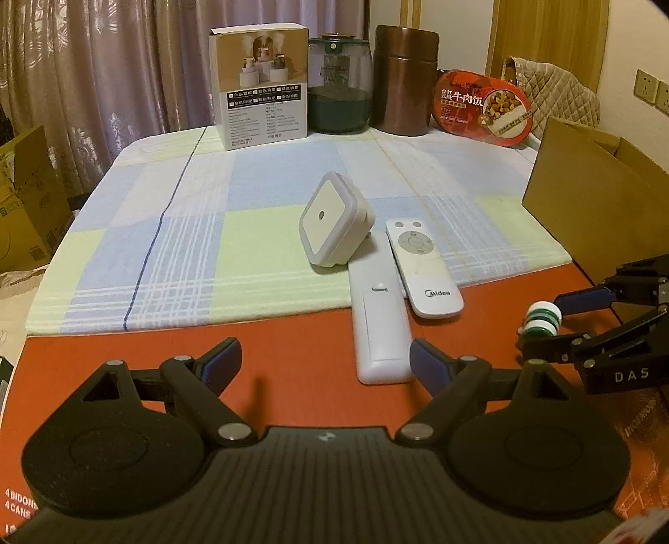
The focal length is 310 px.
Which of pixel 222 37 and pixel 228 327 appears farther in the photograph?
pixel 222 37

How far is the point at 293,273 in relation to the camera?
0.256m

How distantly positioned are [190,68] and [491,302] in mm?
1341

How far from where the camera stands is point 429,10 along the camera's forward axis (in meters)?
0.641

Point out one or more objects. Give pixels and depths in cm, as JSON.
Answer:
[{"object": "long remote", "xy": [379, 327], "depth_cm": 20.0}]

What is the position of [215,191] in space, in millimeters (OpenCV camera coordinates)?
(-130, -88, 346)

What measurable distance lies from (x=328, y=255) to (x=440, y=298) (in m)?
0.091

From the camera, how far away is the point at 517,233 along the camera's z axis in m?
0.306

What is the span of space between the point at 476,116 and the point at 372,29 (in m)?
0.870

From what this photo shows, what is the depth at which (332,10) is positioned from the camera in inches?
39.83

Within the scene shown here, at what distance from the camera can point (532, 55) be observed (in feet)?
1.640

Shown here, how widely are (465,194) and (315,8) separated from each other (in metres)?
1.156

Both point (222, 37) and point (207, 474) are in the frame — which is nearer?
point (207, 474)

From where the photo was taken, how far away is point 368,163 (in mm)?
406

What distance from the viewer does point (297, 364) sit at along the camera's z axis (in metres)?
0.196

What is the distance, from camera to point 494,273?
0.846 feet

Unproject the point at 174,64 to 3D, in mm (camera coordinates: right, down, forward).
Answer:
(-607, -806, 946)

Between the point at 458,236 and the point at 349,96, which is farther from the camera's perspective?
the point at 349,96
